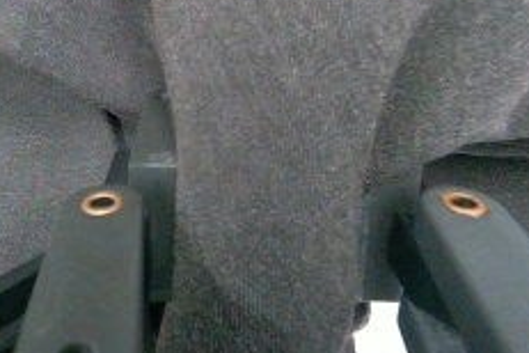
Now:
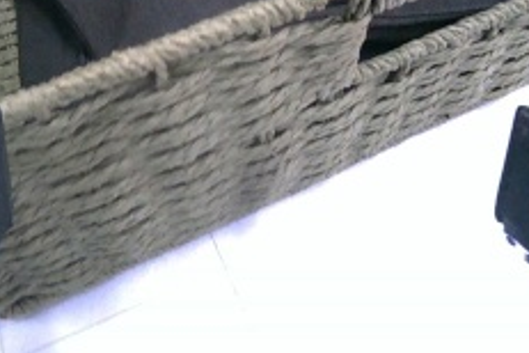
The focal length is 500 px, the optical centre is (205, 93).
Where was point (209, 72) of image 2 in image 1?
hidden
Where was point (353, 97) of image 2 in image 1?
hidden
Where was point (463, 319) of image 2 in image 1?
out of view
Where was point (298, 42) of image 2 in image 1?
hidden
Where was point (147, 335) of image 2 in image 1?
out of view
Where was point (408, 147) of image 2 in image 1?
hidden
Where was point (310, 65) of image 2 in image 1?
hidden
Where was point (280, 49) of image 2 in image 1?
hidden
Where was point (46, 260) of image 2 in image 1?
out of view
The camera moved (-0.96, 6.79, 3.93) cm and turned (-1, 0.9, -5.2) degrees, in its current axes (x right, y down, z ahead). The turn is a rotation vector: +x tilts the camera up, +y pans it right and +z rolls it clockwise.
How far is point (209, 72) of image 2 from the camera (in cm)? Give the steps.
Match in image 1: hidden, so can't triangulate
Depth ≈ 12.7 cm
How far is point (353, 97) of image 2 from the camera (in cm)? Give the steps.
Match in image 1: hidden, so can't triangulate
Depth ≈ 16.8 cm
